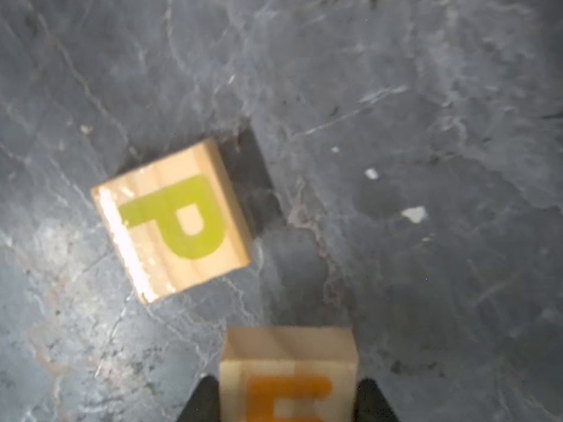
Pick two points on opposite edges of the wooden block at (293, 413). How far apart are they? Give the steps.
Actual span: about 2.7 cm
Opposite edges: (221, 413), (353, 413)
Span in pixels = 353 - 221 = 132 px
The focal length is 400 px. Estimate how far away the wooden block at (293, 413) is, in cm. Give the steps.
Depth = focal length * actual span / span in pixels = 400 * 2.7 / 132 = 8.2 cm
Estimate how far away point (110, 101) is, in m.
0.10
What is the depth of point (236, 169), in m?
0.11
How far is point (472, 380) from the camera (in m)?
0.12
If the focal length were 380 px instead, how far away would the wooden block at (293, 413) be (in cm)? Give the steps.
Depth = focal length * actual span / span in pixels = 380 * 2.7 / 132 = 7.8 cm
